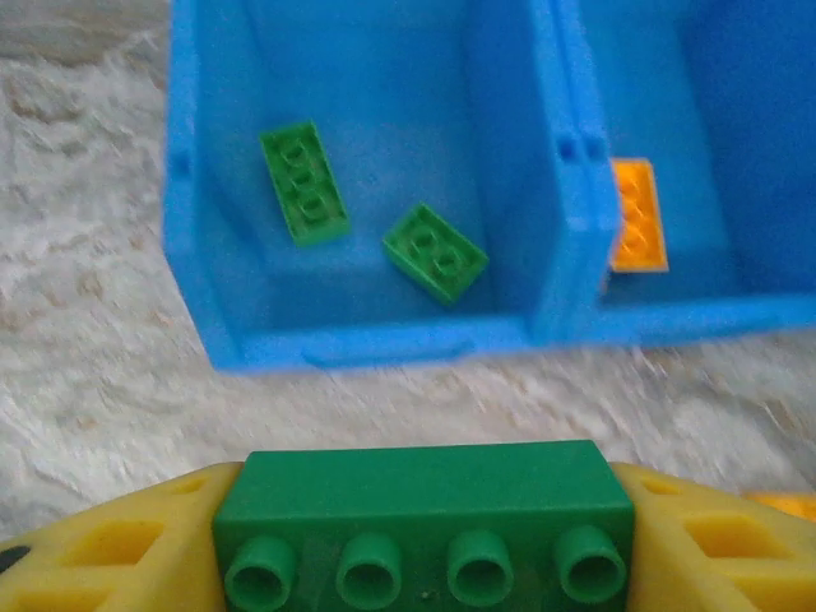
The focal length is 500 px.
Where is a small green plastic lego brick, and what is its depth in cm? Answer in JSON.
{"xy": [315, 216], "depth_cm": 26.9}
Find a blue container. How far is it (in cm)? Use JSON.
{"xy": [486, 111], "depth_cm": 27.0}
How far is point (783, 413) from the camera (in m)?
0.29
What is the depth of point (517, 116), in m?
0.22
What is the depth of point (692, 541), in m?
0.06
